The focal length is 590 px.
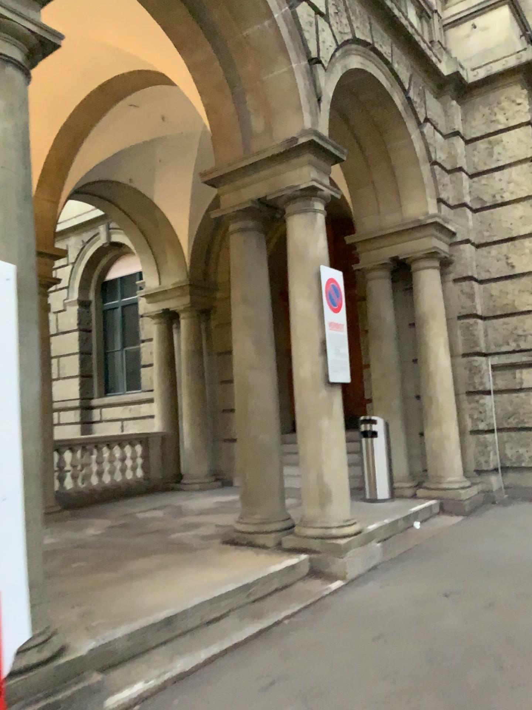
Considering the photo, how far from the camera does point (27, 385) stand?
9.00 ft

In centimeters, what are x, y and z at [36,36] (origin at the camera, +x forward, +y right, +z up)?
(294, -114, 155)

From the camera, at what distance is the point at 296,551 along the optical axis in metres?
4.84

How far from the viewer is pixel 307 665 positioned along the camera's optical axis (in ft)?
10.4

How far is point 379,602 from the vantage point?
4055mm

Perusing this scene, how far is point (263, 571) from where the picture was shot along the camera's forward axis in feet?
14.0

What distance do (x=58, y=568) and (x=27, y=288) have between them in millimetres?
2512

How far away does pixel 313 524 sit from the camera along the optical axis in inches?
193

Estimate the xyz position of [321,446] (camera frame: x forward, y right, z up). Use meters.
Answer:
(4.94, 0.47, -0.83)

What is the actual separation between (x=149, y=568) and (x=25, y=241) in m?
2.68

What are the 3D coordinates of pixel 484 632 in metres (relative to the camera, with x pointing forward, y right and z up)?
(3.50, 1.31, -1.69)

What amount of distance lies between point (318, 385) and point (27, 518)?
2789mm

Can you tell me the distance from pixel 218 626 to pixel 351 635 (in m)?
0.81

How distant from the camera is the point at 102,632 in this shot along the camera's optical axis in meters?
3.14

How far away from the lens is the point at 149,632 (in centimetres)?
333

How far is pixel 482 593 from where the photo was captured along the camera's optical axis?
4.12m
